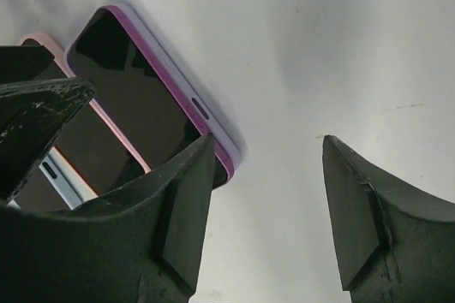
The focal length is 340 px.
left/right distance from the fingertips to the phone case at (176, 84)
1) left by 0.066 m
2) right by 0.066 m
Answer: 1
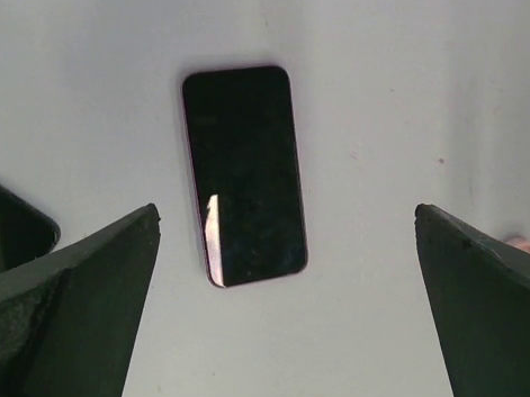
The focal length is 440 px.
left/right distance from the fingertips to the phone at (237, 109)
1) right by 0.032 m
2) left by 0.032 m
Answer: 2
